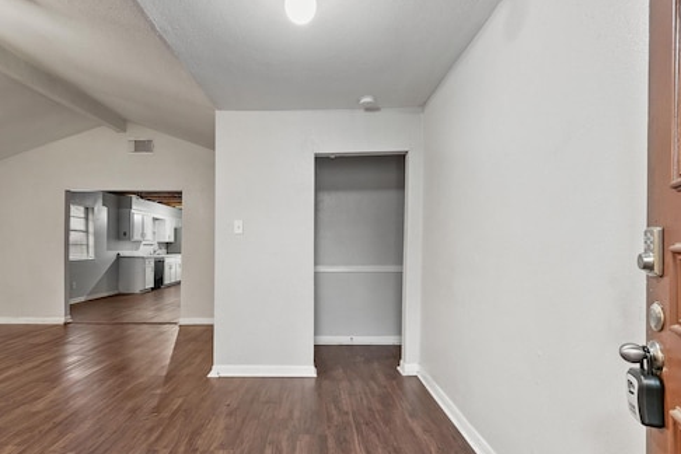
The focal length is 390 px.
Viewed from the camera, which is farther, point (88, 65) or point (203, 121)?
point (203, 121)

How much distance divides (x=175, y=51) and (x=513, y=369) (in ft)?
8.03

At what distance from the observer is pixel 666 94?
783mm

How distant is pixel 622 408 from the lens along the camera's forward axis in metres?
1.09

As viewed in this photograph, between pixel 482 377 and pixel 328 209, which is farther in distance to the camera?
pixel 328 209

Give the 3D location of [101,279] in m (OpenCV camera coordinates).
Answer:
(-4.98, 1.10, 7.71)

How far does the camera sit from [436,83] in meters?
2.83

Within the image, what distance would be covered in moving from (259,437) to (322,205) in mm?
2739

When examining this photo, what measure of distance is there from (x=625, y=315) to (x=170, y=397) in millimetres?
2718

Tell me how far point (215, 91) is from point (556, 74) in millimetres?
2235

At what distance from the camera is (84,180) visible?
5.34m

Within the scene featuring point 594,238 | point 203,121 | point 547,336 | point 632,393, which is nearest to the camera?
point 632,393

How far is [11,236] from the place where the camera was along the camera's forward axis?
17.0ft

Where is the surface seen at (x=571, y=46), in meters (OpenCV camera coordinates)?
(0.75, -0.59, 1.38)

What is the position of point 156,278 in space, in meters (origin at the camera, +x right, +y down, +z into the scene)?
(-4.60, 1.28, 9.31)

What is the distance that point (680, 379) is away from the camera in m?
0.72

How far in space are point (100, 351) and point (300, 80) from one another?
342 centimetres

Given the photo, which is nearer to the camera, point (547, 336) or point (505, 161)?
point (547, 336)

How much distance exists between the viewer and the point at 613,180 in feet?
3.80

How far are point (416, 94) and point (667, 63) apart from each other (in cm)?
236

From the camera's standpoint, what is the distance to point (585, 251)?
127 cm

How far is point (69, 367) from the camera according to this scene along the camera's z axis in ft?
10.7

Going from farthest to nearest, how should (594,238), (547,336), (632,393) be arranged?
1. (547,336)
2. (594,238)
3. (632,393)
